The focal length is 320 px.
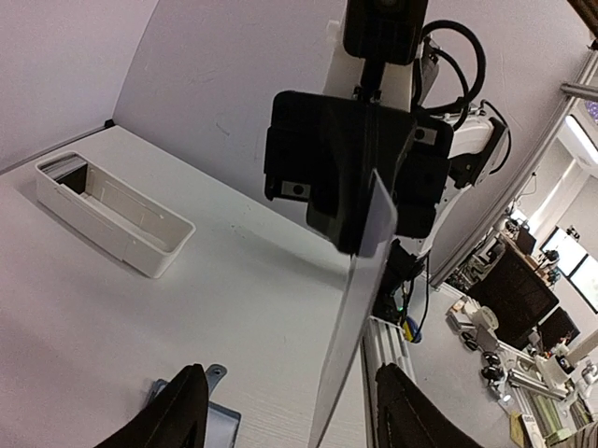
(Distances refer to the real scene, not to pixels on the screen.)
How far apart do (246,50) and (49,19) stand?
0.437m

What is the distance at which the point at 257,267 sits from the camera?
580 millimetres

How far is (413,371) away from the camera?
528mm

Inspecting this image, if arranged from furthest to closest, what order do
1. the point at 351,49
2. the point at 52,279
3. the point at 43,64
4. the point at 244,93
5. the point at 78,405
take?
the point at 244,93 → the point at 43,64 → the point at 52,279 → the point at 78,405 → the point at 351,49

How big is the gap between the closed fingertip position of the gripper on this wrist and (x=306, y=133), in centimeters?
12.0

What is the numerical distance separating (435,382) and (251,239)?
47.4 centimetres

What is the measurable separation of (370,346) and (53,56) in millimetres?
779

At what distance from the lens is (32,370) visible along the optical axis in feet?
0.743

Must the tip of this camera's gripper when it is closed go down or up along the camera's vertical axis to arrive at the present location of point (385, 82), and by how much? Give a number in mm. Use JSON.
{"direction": "up", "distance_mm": 126}

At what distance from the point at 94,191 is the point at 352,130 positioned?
494 mm

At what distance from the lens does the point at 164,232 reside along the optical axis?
47.9 centimetres

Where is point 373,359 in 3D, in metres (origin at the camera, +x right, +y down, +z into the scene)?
(0.146, 0.247, 0.511)

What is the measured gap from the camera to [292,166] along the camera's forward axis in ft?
0.574

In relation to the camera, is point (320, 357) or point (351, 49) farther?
point (320, 357)

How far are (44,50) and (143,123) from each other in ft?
1.268

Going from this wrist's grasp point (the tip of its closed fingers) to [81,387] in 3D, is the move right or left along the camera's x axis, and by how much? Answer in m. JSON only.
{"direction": "left", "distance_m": 0.215}

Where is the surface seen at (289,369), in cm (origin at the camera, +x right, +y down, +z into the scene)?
(-0.1, 21.4, 42.2)

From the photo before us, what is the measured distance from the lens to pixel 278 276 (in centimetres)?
59.0

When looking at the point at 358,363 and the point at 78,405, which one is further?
the point at 358,363

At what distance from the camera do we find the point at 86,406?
23.6 centimetres

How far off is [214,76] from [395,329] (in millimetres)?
704

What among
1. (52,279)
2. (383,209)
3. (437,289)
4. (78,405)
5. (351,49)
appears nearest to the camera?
(383,209)

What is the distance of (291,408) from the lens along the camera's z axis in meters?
0.367

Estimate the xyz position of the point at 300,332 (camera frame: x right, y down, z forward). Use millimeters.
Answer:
(17, 184, 495)

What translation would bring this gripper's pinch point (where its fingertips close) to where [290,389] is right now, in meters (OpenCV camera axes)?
(0.000, 0.179, 0.299)

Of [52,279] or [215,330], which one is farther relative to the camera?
[215,330]

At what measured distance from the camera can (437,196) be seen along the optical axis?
0.174 m
